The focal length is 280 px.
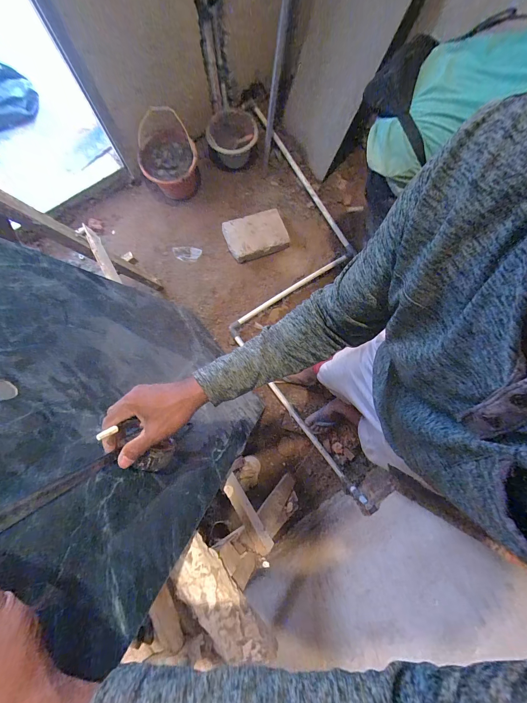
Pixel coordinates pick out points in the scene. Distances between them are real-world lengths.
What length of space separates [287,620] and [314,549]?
0.879 ft

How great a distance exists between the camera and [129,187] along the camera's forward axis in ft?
5.335

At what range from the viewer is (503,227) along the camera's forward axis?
19.9 centimetres

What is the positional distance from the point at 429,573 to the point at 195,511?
1.842ft

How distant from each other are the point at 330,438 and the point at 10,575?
4.223 ft

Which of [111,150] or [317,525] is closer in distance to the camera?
[317,525]

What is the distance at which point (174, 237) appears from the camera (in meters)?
1.544

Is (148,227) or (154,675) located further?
(148,227)

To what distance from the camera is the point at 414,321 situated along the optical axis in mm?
285

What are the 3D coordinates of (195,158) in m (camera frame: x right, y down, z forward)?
(-0.349, -0.985, 1.451)

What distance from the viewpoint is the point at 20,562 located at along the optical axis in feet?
0.760

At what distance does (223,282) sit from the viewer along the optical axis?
146.7cm

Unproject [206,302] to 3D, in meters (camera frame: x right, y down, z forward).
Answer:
(-0.291, -0.250, 1.458)

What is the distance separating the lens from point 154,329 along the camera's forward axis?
0.841m

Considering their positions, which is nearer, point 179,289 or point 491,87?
point 491,87

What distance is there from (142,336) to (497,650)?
88.5 centimetres

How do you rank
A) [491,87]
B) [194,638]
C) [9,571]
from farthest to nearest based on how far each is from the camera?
[491,87] → [194,638] → [9,571]

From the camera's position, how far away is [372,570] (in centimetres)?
74.0

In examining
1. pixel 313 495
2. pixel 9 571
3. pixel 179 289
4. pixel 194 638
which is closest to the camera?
pixel 9 571

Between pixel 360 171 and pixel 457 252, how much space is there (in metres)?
1.622

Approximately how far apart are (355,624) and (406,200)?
841 millimetres

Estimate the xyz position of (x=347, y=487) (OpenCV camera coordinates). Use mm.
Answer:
(382, 622, 1294)

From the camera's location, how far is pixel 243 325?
1.446 metres
